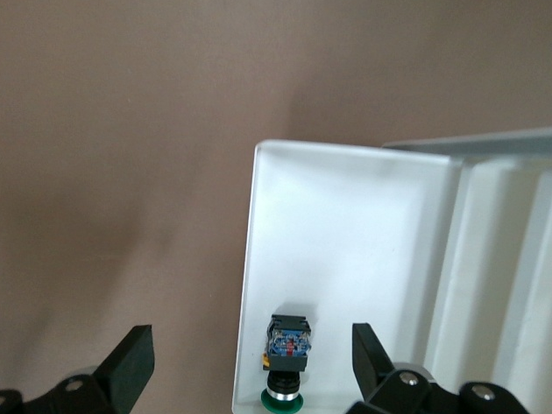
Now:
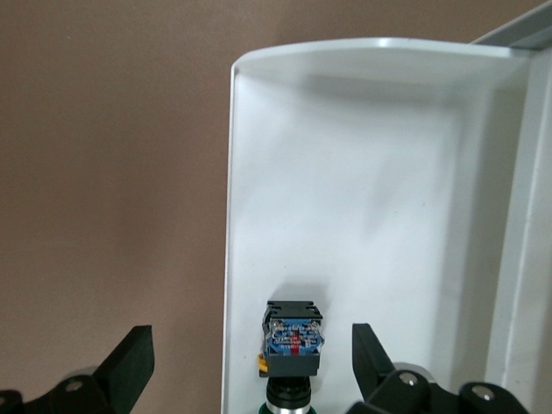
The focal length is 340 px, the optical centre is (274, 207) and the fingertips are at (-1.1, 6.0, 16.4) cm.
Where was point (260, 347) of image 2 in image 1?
[264, 348]
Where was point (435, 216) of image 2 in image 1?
[401, 260]
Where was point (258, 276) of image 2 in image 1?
[266, 296]
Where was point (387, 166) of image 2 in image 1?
[366, 223]
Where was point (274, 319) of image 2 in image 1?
[276, 329]
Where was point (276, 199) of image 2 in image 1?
[283, 241]
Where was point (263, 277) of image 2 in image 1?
[270, 297]
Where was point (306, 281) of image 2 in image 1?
[301, 302]
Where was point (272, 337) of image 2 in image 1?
[273, 342]
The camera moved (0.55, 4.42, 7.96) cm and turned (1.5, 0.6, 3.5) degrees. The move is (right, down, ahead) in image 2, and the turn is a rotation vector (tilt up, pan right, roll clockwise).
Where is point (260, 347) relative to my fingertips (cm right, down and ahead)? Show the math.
Match in image 1: (264, 348)
Lens distortion: small, but the point shifts too little to triangulate reliably
Estimated depth ≈ 23.4 cm
Right of the camera = (x − centre x) × depth ÷ focal length = (260 − 274) × 23.4 ÷ 340 = -1.0 cm
Down from the camera = (y − centre y) × depth ÷ focal length = (347 − 207) × 23.4 ÷ 340 = 9.6 cm
Offset = (right, down, depth) − fingertips = (-1.0, 9.6, 23.4) − (-1.1, 6.0, 16.4) = (0.1, 3.6, 7.0) cm
Between the fingers? no
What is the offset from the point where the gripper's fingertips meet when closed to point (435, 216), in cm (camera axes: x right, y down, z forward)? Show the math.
Match in image 1: (401, 260)
Lens distortion: small
Without the rotation = (401, 260) rotated by (-1.5, -0.6, -3.5) degrees = (401, 261)
Parallax in y = 261 − 216 = 45 px
Pixels from centre = 261 − 207 = 54 px
Depth = (focal length × move down − pixels from centre × move ahead) ÷ parallax = (340 × 4.42 − 54 × 7.96) ÷ 45 = (1502.8 − 429.84) ÷ 45 = 1072.96 ÷ 45 = 23.8 cm
Right of the camera = (x − centre x) × depth ÷ focal length = (435 − 274) × 23.8 ÷ 340 = 11.3 cm
Down from the camera = (y − centre y) × depth ÷ focal length = (216 − 207) × 23.8 ÷ 340 = 0.6 cm
Offset = (right, down, depth) − fingertips = (11.3, 0.6, 23.8) − (-1.1, 6.0, 16.4) = (12.4, -5.4, 7.4) cm
Between the fingers? no
